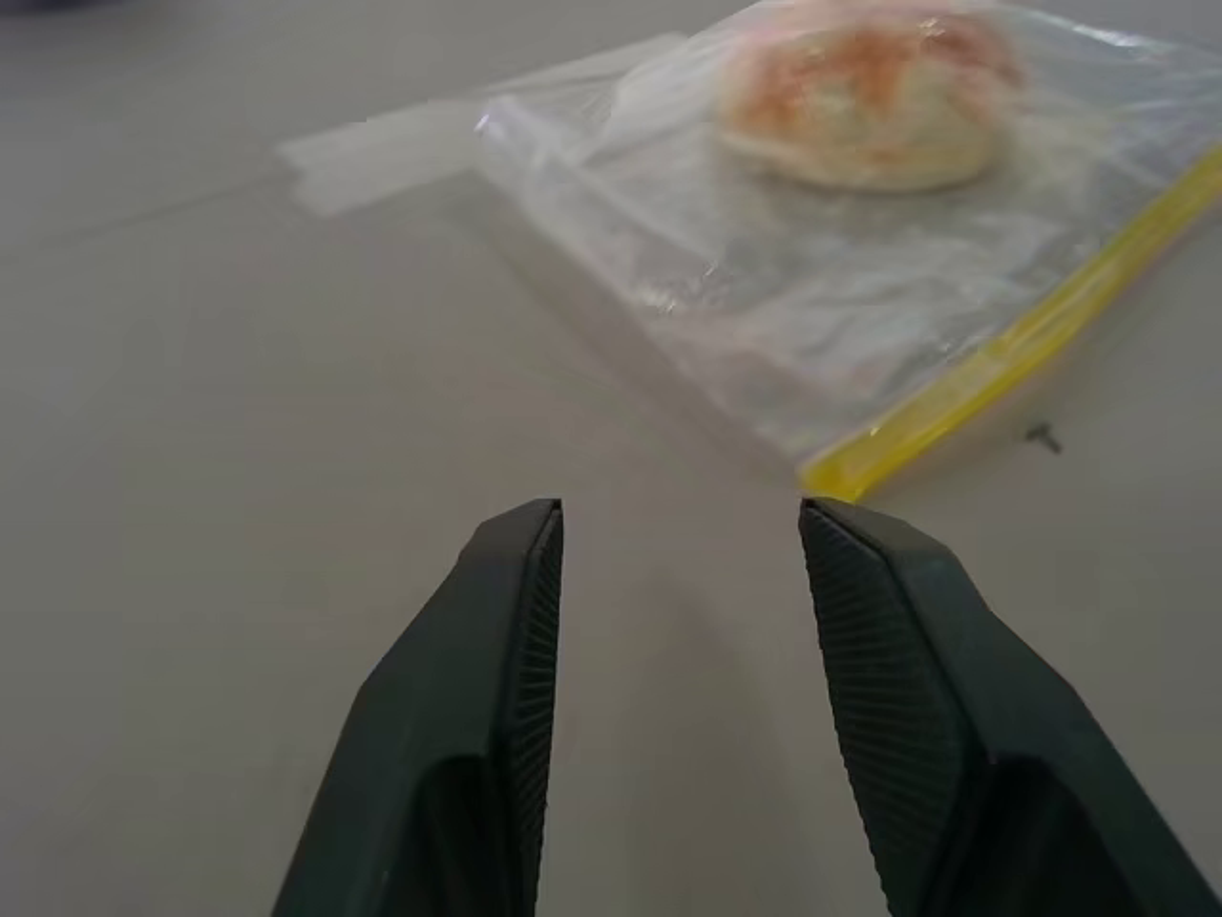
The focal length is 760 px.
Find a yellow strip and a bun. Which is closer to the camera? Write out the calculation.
Yellow strip: pixel (969, 386), depth ≈ 16.5 cm
Bun: pixel (884, 100), depth ≈ 24.0 cm
Depths: 16.5 < 24.0
Closer to the camera: yellow strip
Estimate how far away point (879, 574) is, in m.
0.076
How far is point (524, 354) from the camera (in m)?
0.186
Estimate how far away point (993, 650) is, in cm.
6.5
